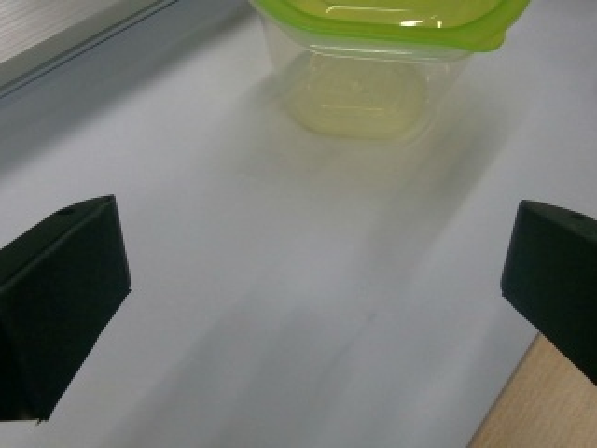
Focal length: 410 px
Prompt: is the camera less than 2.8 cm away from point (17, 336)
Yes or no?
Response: No

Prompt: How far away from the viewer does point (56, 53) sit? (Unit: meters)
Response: About 0.192 m

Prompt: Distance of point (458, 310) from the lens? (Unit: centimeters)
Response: About 14.2 cm

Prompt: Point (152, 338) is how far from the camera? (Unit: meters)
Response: About 0.133 m

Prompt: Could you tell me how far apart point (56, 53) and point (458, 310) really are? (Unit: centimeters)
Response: About 21.3 cm

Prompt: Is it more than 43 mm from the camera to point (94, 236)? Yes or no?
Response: Yes

